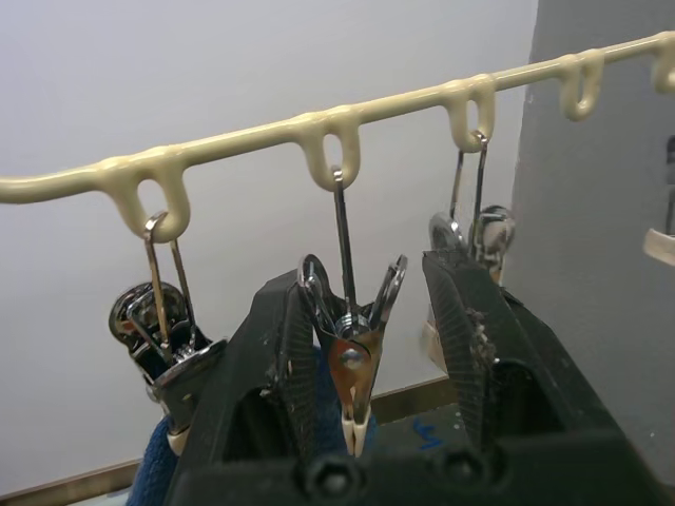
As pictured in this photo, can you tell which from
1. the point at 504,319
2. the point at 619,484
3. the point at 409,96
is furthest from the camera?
the point at 409,96

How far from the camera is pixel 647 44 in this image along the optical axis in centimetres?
11.5

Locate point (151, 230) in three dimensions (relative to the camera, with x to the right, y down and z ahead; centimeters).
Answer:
(-4.6, -0.5, 10.2)

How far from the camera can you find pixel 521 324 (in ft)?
0.233

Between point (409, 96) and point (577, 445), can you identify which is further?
point (409, 96)

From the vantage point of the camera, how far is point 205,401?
0.066 m

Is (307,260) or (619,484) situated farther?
(307,260)

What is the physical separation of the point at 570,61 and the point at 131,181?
0.114m

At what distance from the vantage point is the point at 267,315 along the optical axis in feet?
0.272

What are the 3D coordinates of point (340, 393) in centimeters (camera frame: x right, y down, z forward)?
(0.0, 3.8, 11.2)

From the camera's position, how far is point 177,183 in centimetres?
9.7

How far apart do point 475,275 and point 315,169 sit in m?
0.045

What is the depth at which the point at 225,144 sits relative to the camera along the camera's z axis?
0.307ft

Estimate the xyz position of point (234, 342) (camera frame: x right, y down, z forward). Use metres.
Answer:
(-0.019, 0.016, 0.076)

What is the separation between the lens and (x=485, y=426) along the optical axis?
0.220 feet

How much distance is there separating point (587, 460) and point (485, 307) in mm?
28

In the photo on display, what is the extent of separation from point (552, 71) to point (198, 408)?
0.115 metres

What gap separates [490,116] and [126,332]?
0.117m

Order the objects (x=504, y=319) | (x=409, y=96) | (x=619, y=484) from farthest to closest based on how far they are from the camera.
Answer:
(x=409, y=96)
(x=504, y=319)
(x=619, y=484)

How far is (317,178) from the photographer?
0.329 feet

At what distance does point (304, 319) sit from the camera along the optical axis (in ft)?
0.314

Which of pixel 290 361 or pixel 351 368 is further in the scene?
pixel 351 368

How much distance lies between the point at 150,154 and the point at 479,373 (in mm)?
78
